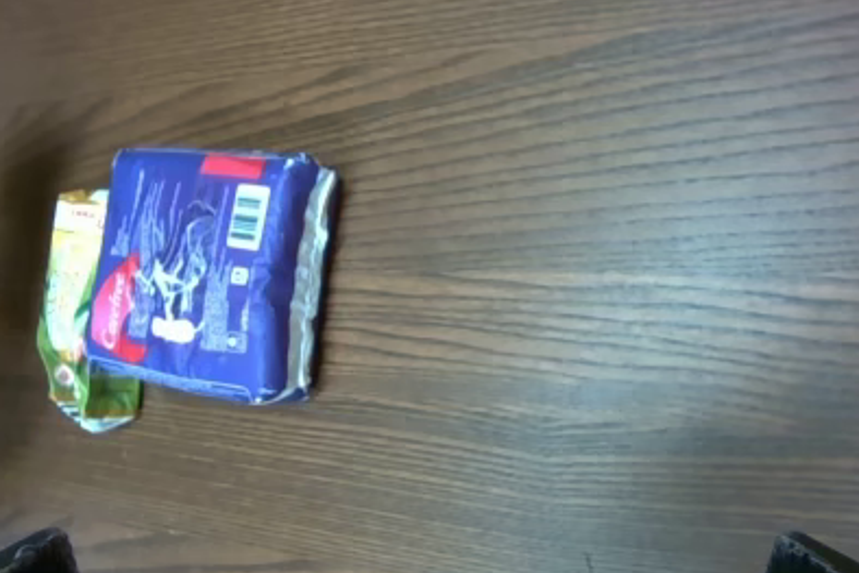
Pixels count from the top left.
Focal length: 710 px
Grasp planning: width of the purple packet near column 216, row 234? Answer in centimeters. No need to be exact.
I'd say 12 centimeters.
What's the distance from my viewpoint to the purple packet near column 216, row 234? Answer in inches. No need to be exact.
Estimated at 14 inches.
